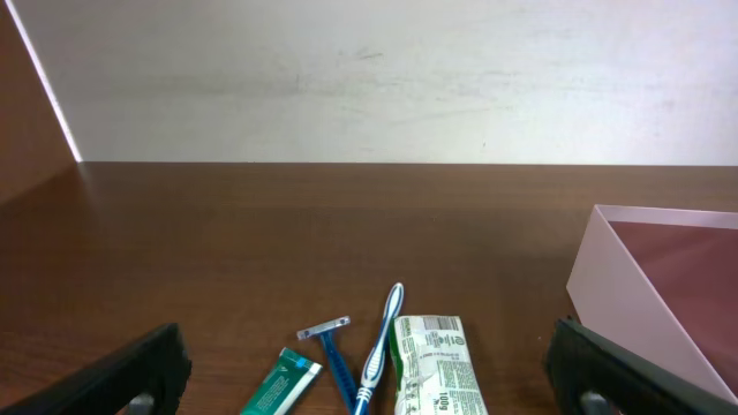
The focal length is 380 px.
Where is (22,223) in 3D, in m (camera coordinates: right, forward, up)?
(-0.450, 0.479, -0.019)

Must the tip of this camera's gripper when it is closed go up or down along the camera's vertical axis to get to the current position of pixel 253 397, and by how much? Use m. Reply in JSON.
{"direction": "down", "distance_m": 0.096}

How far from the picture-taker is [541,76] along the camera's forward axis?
55.0cm

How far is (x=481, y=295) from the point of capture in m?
0.354

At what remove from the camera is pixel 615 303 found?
26.6 cm

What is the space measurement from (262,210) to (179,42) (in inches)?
11.55

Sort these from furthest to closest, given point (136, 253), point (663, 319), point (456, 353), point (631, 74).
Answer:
point (631, 74)
point (136, 253)
point (456, 353)
point (663, 319)

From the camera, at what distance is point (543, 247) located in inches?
16.50

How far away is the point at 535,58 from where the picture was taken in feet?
1.764

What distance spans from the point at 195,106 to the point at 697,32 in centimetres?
74.3

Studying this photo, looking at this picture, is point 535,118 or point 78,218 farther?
point 535,118

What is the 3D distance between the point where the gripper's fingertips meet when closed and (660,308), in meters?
0.212

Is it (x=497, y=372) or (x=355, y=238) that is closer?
(x=497, y=372)

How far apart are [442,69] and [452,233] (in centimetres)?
25.8

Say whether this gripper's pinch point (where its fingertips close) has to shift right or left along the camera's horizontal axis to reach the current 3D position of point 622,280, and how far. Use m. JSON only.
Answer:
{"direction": "right", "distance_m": 0.176}

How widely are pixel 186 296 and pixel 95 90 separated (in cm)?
45.4

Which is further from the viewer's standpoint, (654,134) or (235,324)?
(654,134)

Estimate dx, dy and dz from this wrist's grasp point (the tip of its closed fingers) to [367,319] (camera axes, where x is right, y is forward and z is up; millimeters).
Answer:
(-2, 234, -64)

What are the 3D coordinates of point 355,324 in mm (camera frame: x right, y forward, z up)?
(-13, 326, -101)

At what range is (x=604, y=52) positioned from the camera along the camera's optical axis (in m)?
0.528

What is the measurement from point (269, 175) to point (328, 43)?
0.220m

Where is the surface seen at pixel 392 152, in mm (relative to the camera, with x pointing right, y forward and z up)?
(36, 626, 93)

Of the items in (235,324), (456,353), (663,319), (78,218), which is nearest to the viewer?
(663,319)

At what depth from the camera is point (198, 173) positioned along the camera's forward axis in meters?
0.610

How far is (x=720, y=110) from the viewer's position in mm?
561

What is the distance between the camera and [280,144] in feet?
2.065

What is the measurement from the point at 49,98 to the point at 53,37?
4.01 inches
